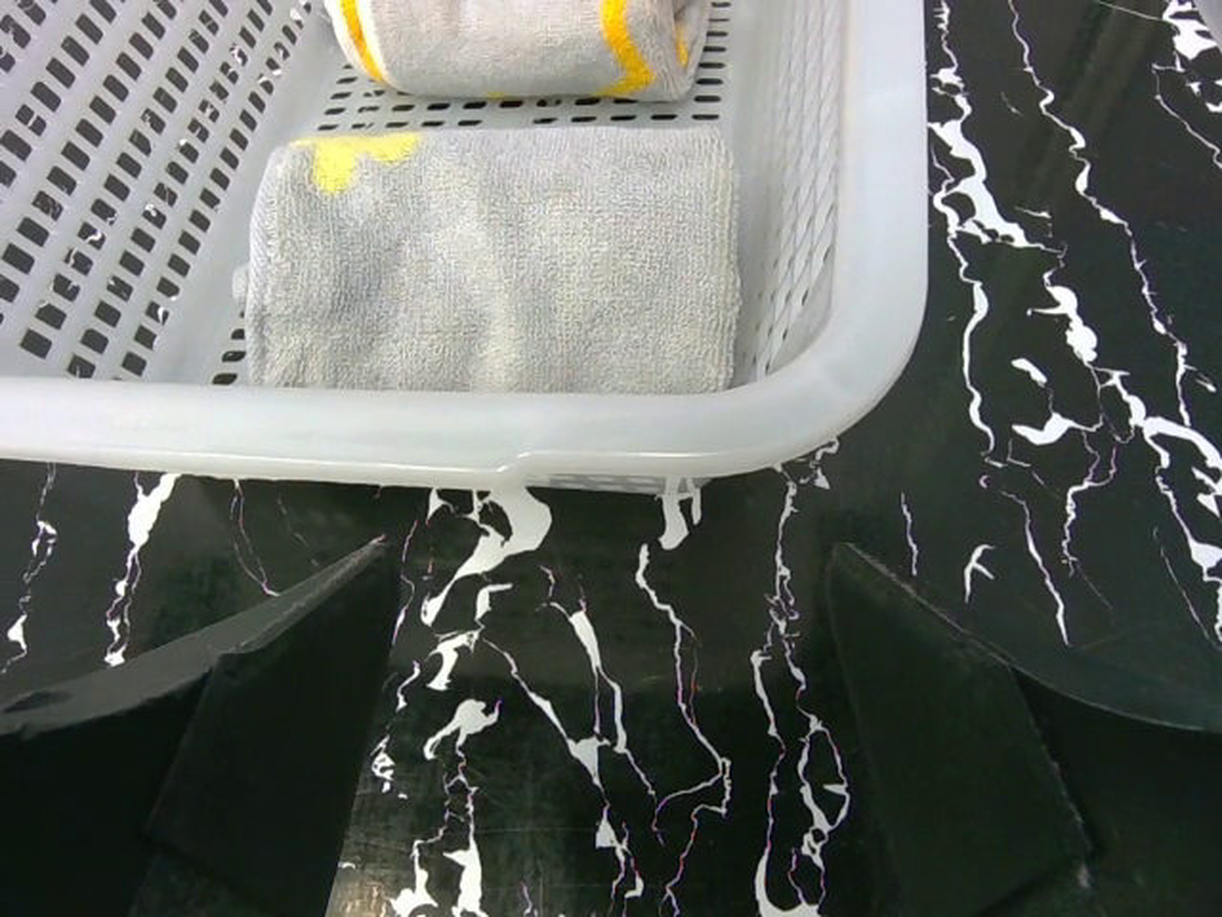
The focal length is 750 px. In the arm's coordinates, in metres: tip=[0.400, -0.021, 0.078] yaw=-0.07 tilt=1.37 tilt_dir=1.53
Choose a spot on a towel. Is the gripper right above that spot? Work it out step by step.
Towel: at (461, 48)
Spot straight below the gripper: (645, 648)
Gap right in the picture ≈ -0.052 m
Gap up in the picture ≈ 0.191 m
Picture right, in the arm's axes = (cos(yaw), sin(yaw)) = (cos(-0.07), sin(-0.07)) = (0.998, -0.070)
Picture up, in the arm's axes = (-sin(yaw), cos(yaw)) = (0.070, 0.998)
Move = gap right × picture right + gap up × picture up = -0.052 × (0.998, -0.070) + 0.191 × (0.070, 0.998) = (-0.039, 0.194) m
New position = tip + move = (0.400, -0.021) + (-0.039, 0.194) = (0.361, 0.173) m
Length of the move = √((-0.039)² + 0.194²) = 0.198 m
Lined up (within 0.02 m)? 0.198 ≥ 0.02, so no
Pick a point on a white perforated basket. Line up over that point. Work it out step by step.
White perforated basket: at (146, 113)
Spot straight below the gripper: (645, 648)
Gap right in the picture ≈ -0.164 m
Gap up in the picture ≈ 0.177 m
Picture right, in the arm's axes = (cos(yaw), sin(yaw)) = (cos(-0.07), sin(-0.07)) = (0.998, -0.070)
Picture up, in the arm's axes = (-sin(yaw), cos(yaw)) = (0.070, 0.998)
Move = gap right × picture right + gap up × picture up = -0.164 × (0.998, -0.070) + 0.177 × (0.070, 0.998) = (-0.151, 0.188) m
New position = tip + move = (0.400, -0.021) + (-0.151, 0.188) = (0.249, 0.167) m
Length of the move = √((-0.151)² + 0.188²) = 0.241 m
Lined up before moving (within 0.02 m)? 0.241 ≥ 0.02, so no
